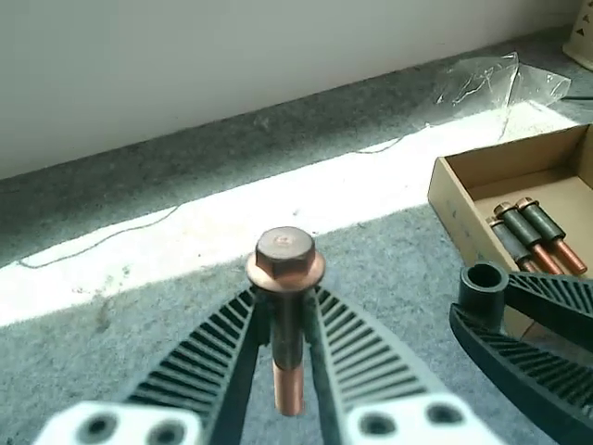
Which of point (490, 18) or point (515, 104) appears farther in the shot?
point (490, 18)

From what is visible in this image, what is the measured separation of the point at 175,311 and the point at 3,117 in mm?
277

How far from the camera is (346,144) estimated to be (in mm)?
457

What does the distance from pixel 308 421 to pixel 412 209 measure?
20.8 cm

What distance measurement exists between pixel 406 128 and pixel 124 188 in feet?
1.020

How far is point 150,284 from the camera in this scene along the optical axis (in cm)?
35.8

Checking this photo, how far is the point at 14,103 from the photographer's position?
414mm

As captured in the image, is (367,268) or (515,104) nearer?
(367,268)

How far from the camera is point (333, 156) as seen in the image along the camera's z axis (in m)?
0.445

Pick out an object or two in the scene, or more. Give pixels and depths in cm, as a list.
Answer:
- sleeve (485, 282): 17.4 cm
- copper bolt (286, 307): 11.8 cm
- box (463, 199): 32.5 cm
- wall (232, 56): 45.5 cm

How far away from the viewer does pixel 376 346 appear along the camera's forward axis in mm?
95

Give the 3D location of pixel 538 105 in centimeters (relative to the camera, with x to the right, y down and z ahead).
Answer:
(27.2, -13.1, 46.9)

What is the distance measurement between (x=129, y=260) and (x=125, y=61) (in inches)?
7.98

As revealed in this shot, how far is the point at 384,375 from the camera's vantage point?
0.087 meters

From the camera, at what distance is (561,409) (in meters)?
0.132

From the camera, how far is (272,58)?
1.550 feet

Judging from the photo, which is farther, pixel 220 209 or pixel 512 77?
pixel 512 77

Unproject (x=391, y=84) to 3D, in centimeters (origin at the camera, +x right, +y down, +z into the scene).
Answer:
(11.8, -17.1, 52.1)
